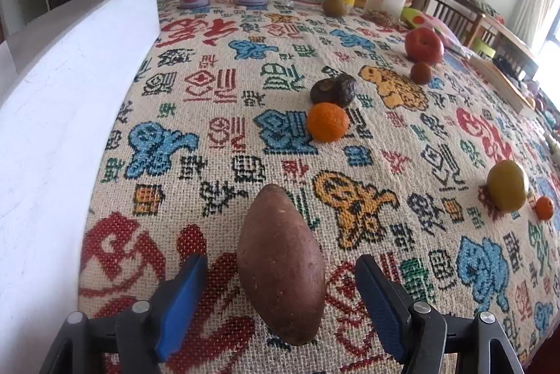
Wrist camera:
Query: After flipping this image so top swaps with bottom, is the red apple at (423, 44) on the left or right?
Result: right
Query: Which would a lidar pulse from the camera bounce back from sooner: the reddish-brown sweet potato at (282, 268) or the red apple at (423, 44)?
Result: the reddish-brown sweet potato
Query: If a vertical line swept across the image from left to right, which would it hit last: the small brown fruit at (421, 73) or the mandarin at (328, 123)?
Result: the small brown fruit
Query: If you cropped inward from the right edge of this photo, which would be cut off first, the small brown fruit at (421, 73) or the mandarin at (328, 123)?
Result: the small brown fruit
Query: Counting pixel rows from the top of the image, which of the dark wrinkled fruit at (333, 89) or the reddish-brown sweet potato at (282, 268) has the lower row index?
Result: the dark wrinkled fruit
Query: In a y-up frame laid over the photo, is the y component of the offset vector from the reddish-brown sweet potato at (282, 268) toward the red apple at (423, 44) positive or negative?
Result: positive
